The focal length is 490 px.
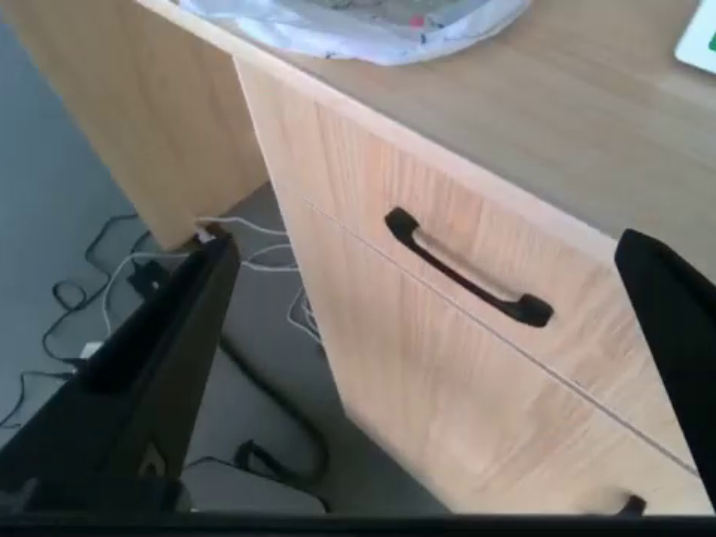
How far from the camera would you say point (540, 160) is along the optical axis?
0.212 metres

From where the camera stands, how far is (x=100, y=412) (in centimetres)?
7.1

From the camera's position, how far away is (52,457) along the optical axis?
6.5 cm

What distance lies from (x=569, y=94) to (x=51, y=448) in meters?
0.246

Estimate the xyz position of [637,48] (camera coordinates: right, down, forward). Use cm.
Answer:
(15.0, -11.8, 24.8)

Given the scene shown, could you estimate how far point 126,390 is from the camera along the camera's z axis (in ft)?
0.253

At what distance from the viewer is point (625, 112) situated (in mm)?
224

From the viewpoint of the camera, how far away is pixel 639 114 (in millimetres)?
223

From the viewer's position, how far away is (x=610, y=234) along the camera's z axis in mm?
189

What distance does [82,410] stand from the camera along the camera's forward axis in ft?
0.233

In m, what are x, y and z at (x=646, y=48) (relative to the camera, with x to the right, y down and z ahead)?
(0.155, -0.118, 0.247)

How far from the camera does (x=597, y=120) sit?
0.730 feet

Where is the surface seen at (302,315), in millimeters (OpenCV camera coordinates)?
(-130, 113, 1163)
